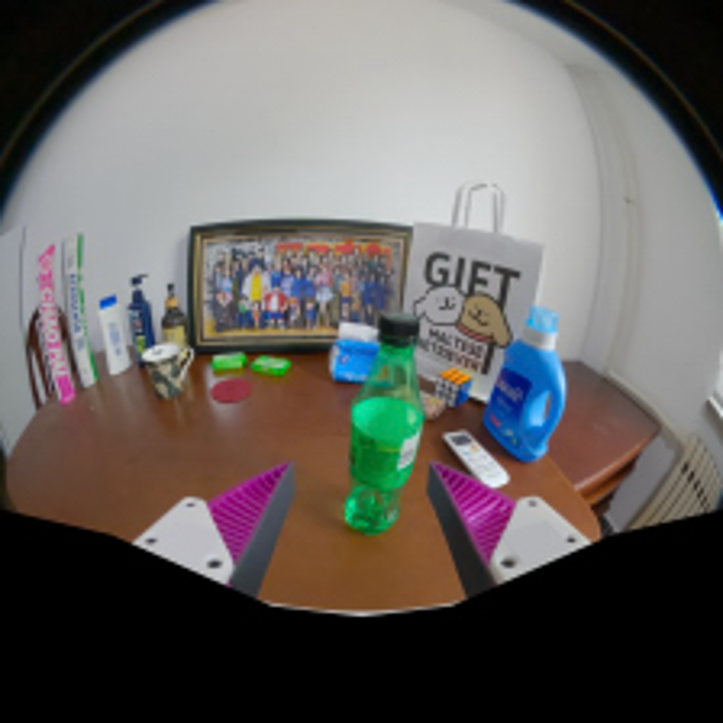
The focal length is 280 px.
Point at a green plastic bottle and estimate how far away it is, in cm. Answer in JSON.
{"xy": [388, 411], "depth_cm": 21.7}
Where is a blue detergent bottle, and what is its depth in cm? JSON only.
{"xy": [524, 405], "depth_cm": 39.4}
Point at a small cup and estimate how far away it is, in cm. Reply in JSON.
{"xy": [166, 366], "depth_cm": 46.0}
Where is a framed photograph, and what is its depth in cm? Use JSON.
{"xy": [253, 285], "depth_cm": 68.0}
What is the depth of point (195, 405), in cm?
48.5
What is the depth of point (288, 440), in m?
0.430
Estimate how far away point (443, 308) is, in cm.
58.8
